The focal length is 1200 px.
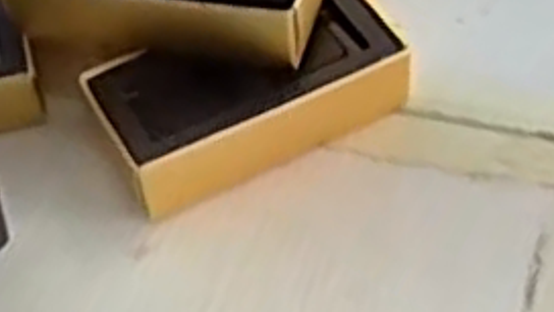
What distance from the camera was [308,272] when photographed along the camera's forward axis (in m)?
0.431

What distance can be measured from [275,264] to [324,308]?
2.6 centimetres

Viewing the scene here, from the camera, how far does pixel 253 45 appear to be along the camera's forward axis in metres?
0.442

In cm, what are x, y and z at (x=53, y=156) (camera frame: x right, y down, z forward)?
(-8.8, 0.0, 47.2)

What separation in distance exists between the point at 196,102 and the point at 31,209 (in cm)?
7.4

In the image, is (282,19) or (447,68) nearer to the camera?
(282,19)

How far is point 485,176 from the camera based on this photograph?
456 mm

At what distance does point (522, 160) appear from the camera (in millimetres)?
458

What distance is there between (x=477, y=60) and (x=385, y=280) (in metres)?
0.111

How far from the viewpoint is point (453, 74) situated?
0.480 meters

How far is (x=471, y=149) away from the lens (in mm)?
463

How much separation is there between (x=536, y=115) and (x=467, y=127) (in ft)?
0.091

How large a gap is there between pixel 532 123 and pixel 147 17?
0.506ft

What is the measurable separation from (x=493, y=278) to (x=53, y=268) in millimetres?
159

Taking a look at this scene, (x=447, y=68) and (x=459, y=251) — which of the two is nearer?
(x=459, y=251)

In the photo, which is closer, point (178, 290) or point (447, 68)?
point (178, 290)

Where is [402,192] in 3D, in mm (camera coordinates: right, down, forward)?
(47, 14, 454)

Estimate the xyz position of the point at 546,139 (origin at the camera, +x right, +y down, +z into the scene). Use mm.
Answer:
(104, -6, 461)

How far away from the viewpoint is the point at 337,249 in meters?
0.437

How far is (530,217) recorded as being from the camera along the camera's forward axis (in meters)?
0.441

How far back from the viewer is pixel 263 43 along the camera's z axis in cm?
43.9
